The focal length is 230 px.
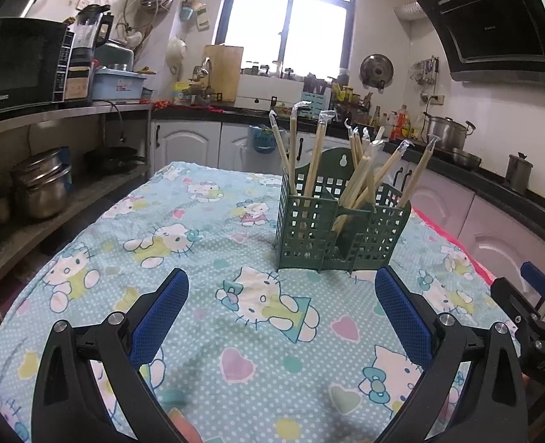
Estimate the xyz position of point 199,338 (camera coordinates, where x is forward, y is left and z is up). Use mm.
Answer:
(185, 67, -109)

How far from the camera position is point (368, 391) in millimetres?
147

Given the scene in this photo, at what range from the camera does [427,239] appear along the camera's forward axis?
1.435 feet

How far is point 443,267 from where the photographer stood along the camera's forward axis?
0.333 meters

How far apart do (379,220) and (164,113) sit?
4.096 ft

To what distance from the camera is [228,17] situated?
132.2 cm

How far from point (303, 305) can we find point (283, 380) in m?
0.098

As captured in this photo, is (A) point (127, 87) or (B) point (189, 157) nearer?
(A) point (127, 87)

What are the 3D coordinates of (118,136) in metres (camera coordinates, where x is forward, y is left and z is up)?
(1.103, 0.952, 0.503)

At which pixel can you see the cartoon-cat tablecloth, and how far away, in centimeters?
[190,240], 32.8 centimeters

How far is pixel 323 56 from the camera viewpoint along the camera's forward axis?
1.498 meters

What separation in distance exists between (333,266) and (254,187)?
1.102 feet

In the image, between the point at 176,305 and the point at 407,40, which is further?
the point at 407,40

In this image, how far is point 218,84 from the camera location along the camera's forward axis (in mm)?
1455

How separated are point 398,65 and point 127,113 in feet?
6.811

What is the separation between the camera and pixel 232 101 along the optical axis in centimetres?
153.9

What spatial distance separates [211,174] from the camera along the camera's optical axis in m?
0.630

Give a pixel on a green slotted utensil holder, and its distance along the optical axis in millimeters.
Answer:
(338, 228), 285 millimeters

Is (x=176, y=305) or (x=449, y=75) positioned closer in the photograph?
(x=176, y=305)
